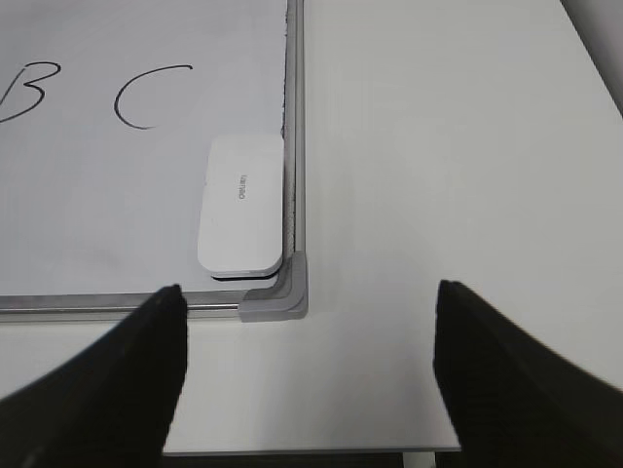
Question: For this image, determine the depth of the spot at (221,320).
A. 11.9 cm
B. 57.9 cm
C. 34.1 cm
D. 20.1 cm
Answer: C.

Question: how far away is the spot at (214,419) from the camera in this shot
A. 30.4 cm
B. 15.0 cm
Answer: A.

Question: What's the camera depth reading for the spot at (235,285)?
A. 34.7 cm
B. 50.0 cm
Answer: A.

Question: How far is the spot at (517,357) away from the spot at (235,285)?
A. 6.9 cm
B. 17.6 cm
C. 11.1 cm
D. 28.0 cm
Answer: D.

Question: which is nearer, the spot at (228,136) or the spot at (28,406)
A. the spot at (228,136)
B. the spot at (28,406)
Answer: B.

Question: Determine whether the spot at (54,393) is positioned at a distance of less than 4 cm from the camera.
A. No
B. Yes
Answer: A.

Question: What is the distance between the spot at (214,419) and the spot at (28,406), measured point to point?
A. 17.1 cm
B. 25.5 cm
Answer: B.

